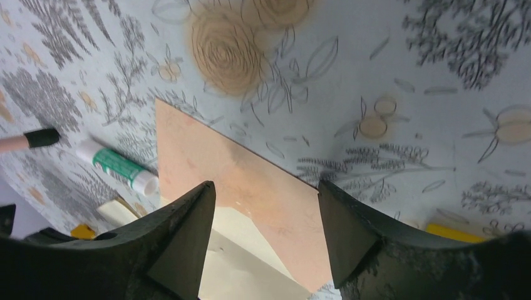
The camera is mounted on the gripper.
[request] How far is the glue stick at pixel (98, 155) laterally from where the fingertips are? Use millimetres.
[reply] The lateral move that lines the hand up with the glue stick at pixel (98, 155) is 148 millimetres to the left.
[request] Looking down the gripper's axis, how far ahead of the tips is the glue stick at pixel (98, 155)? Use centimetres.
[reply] Projected onto the approach axis, the distance from the fingertips to the glue stick at pixel (98, 155) comes to 6.7 centimetres.
